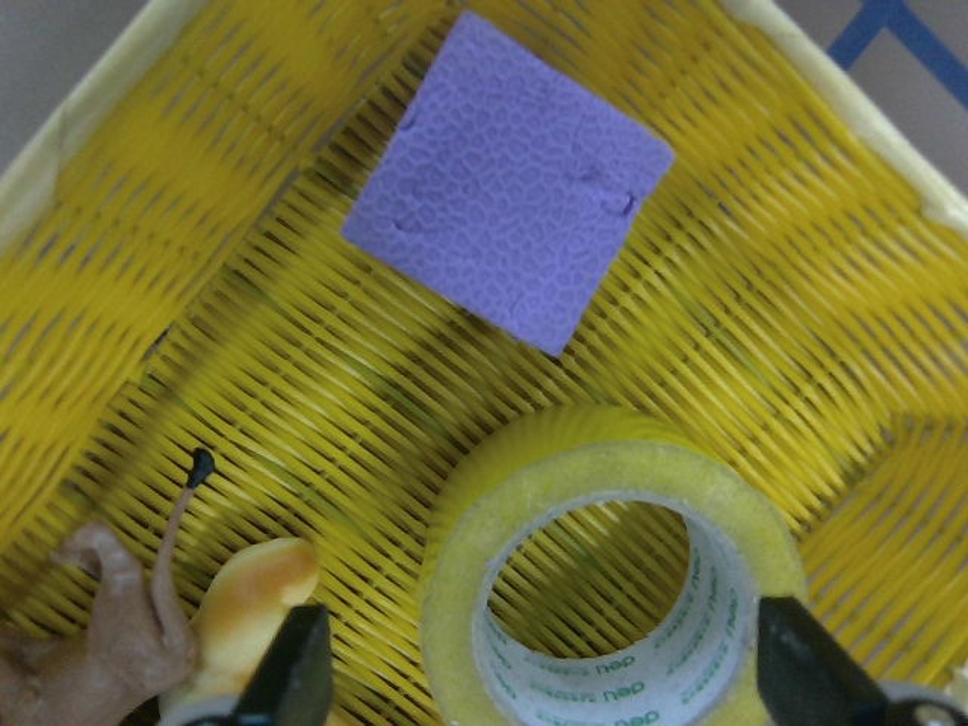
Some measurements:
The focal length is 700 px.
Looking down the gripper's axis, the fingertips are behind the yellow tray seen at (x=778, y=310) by 0.096 m.
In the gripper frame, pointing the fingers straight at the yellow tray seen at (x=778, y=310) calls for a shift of 0.090 m right and 0.068 m up.
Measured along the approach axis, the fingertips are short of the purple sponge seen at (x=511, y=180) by 0.016 m.
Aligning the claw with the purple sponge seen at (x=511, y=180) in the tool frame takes 0.006 m left and 0.100 m up.
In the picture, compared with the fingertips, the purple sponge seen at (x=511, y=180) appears higher.
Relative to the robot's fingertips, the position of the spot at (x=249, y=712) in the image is lower.
